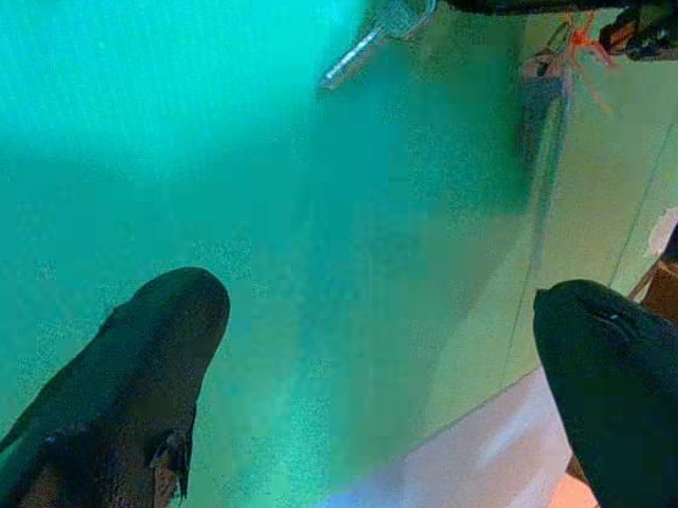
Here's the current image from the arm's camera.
<question>Estimate the camera's range to the surface at (95, 214). In centimetres, please. No need to be exact.</question>
<answer>14</answer>
<question>Report the depth value at the silver key. In centimetres, please. No need to be exact.</question>
<answer>16</answer>
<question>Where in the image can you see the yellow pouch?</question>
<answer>Can't see any yellow pouch</answer>
